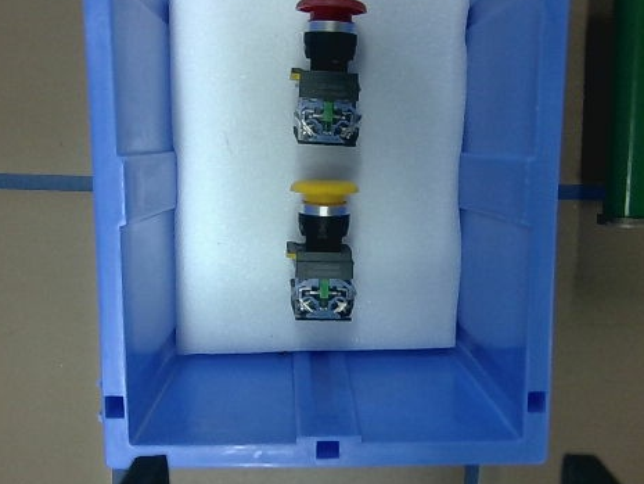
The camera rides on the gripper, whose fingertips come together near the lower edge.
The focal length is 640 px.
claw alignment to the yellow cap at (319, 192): left by 0.6 inches / up by 2.3 inches
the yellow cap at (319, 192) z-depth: 14.1 inches
